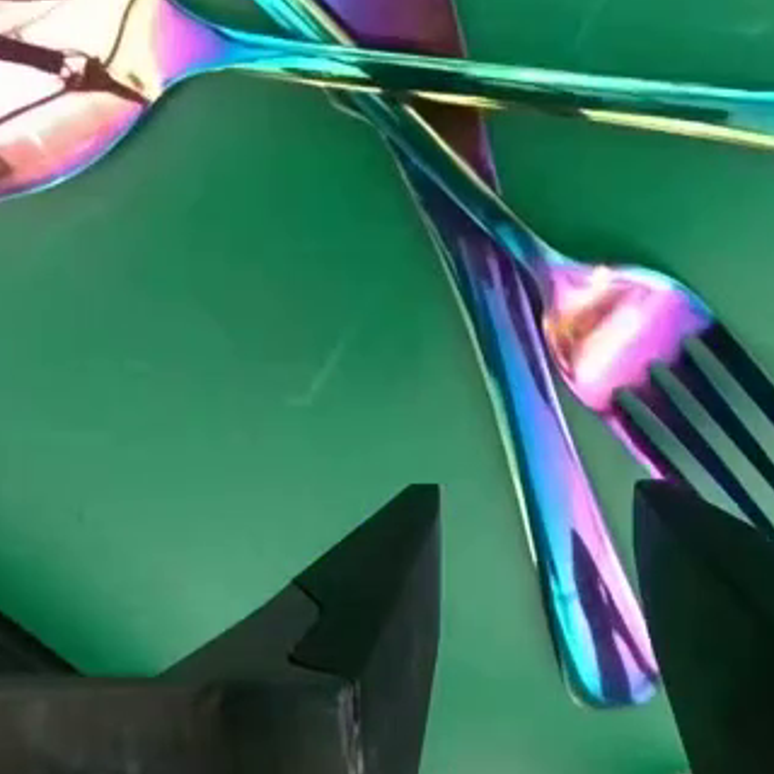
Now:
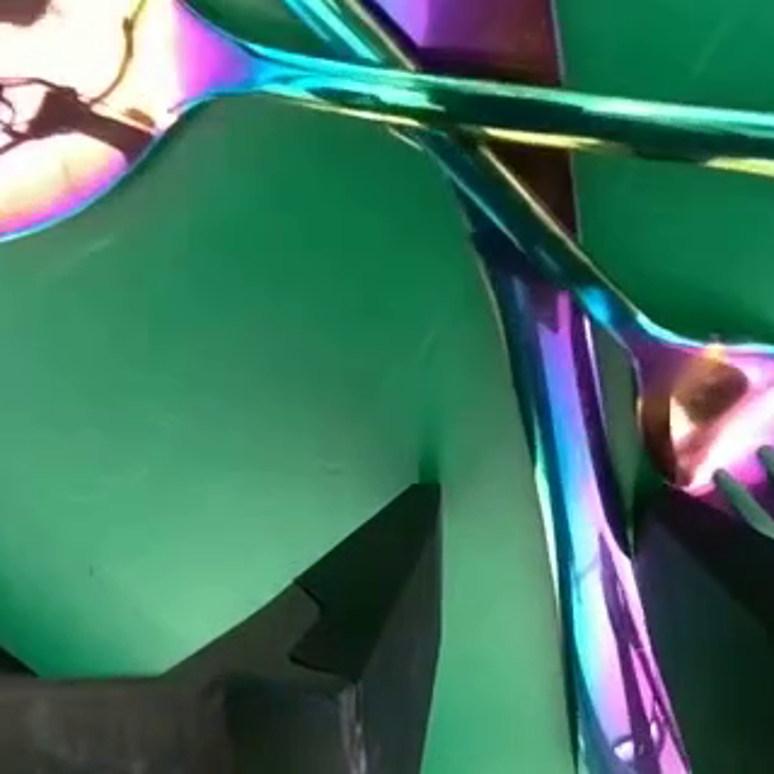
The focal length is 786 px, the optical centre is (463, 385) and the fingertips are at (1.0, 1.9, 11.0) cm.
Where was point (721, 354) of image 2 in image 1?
[610, 279]
